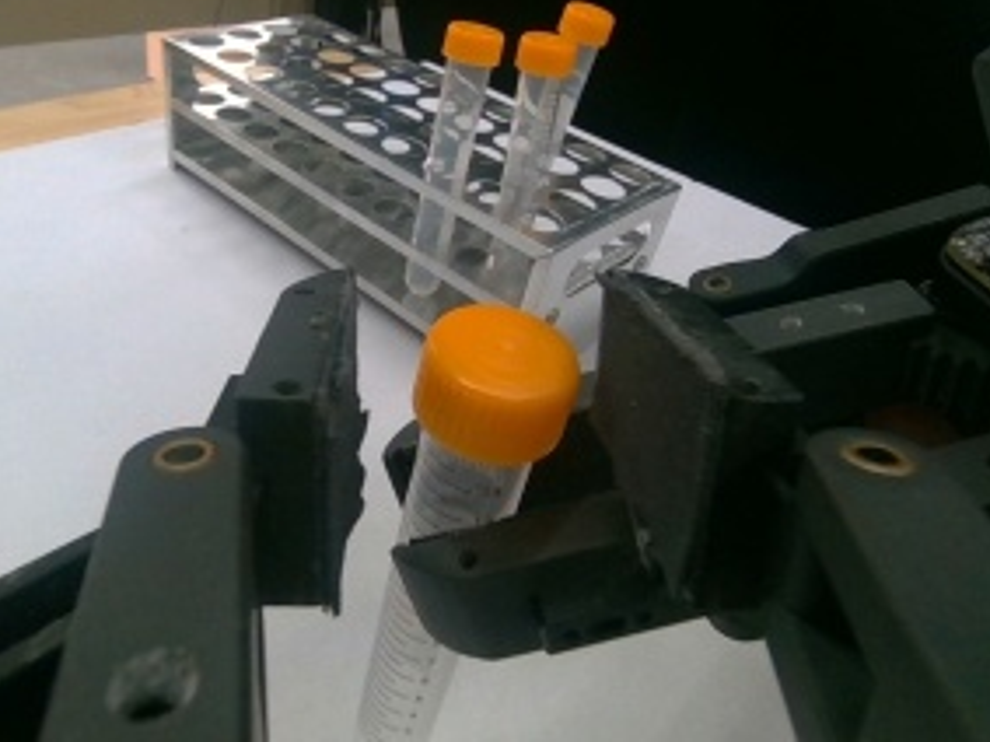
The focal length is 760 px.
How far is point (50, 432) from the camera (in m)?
0.26
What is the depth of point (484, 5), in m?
1.33
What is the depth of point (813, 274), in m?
0.14
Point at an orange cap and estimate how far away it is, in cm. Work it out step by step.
Position in the image: (498, 365)
Edges: (419, 365), (572, 403)
Span in pixels = √((572 − 419)² + (403 − 365)²) = 158 px
Physical span ≈ 2.0 cm
Depth = focal length × physical span / span in pixels = 760 × 2.0 / 158 = 9.6 cm
